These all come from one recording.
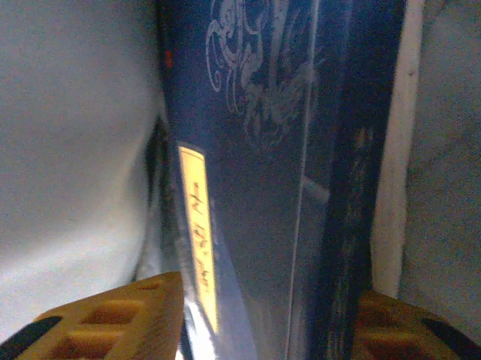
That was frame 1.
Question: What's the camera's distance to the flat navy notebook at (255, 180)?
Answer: 85 millimeters.

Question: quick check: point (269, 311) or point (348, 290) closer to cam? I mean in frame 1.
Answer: Point (348, 290).

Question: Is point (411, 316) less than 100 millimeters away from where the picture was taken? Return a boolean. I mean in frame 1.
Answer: True

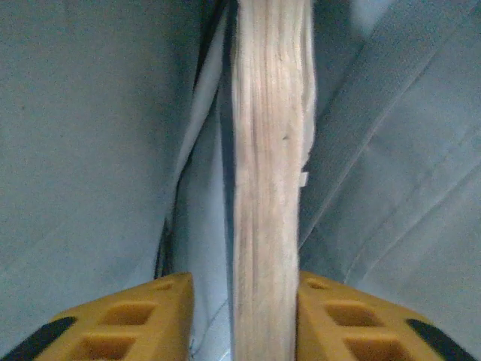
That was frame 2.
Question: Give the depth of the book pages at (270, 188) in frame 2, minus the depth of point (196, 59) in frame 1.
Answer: -48 millimeters.

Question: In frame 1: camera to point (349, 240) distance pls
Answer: 60 millimeters.

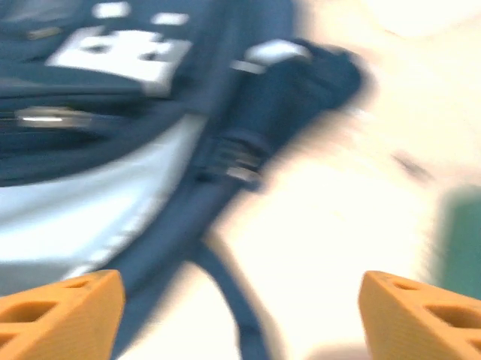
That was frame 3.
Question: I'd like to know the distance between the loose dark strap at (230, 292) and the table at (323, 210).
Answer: 108 millimeters.

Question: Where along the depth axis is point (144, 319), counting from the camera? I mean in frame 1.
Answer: 64 millimeters.

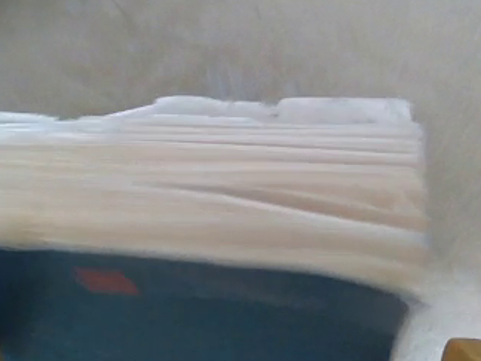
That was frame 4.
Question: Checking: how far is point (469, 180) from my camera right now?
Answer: 130 millimeters.

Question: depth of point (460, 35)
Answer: 127 millimeters.

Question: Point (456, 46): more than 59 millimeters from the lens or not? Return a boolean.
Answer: True

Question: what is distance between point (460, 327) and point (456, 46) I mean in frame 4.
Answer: 62 millimeters.

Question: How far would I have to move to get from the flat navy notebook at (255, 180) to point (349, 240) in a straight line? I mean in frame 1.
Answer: 33 millimeters.

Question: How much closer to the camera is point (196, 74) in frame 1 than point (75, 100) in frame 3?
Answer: 125 millimeters.

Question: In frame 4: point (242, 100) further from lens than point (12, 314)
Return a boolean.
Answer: True

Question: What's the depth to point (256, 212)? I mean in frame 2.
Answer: 64 millimeters.

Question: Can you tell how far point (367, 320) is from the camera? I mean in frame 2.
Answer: 71 millimeters.

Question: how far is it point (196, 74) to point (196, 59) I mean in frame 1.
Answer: 6 millimeters.

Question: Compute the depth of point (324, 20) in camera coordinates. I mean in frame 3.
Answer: 303 millimeters.

